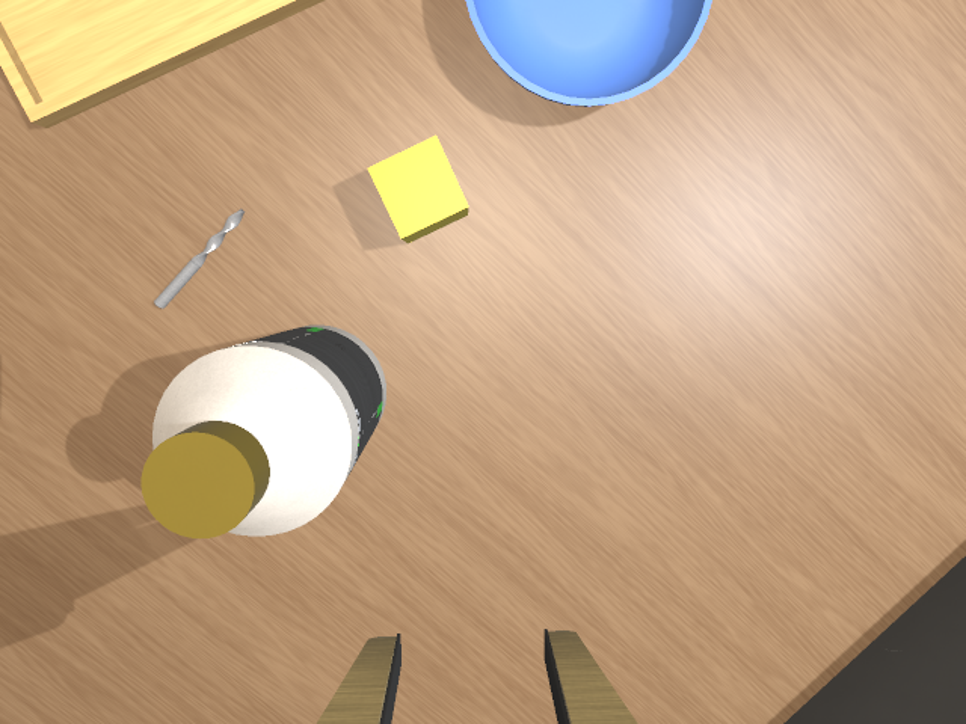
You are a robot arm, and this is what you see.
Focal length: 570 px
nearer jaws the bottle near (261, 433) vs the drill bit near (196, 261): the bottle
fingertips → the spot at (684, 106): 0.262m
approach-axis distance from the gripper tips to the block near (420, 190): 0.149m
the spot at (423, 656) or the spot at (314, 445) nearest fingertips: the spot at (314, 445)
